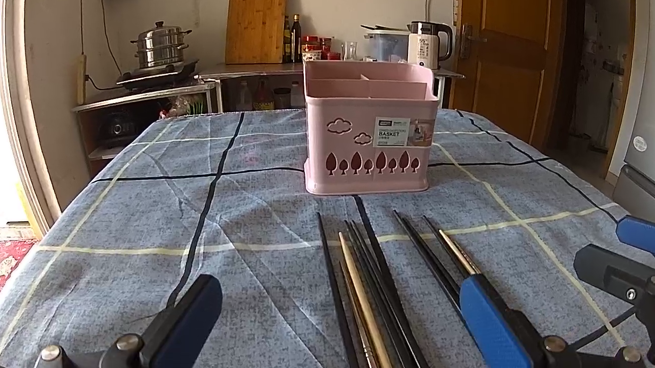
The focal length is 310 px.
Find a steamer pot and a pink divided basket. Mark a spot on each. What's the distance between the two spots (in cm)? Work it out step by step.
Steamer pot: pixel (161, 44), depth: about 114.7 cm
Pink divided basket: pixel (369, 130), depth: about 32.9 cm
Gap across the image: about 103.3 cm
Depth gap = 114.7 - 32.9 = 81.8 cm
Total distance = sqrt(gap across the image^2 + depth gap^2) = sqrt(103.3^2 + 81.8^2) = 131.8 cm
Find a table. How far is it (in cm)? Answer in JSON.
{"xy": [141, 247], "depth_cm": 25.0}
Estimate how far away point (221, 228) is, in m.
0.282
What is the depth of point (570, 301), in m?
0.197
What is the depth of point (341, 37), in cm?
159.7
